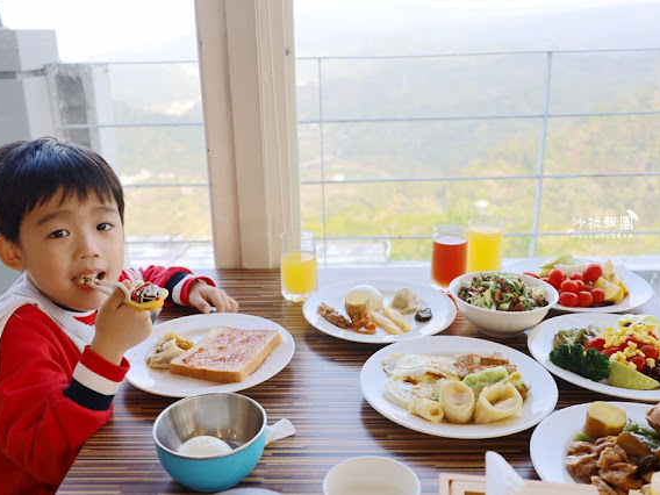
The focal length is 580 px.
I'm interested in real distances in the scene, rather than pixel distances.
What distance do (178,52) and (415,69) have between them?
261 centimetres

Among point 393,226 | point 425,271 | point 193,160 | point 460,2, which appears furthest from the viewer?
point 393,226

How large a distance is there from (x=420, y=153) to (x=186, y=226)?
1.94 metres

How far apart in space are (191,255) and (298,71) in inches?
66.7

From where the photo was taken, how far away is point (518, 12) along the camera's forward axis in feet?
11.8

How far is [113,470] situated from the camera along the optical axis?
85 cm

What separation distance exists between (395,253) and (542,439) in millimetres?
3574

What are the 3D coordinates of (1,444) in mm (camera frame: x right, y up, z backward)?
(-553, -332, -960)

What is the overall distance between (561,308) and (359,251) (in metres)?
2.76

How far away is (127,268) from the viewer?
5.02ft

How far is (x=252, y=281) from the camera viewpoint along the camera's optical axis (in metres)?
1.68

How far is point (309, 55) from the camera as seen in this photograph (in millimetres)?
2637

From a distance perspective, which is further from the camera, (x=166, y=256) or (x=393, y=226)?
(x=393, y=226)

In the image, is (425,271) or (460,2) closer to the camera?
(425,271)

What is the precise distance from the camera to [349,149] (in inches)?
182

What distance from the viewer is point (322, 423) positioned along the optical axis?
97cm

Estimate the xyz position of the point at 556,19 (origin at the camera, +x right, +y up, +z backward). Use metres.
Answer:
(1.51, 1.52, -3.88)

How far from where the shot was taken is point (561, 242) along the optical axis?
11.9 ft

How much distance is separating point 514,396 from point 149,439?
1.98ft

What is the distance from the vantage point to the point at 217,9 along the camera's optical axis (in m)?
1.64

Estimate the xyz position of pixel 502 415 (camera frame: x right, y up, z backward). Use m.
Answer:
(0.28, -0.27, -0.93)

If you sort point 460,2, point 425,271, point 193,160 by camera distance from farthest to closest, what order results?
point 193,160, point 460,2, point 425,271

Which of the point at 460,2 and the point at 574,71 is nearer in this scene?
the point at 460,2
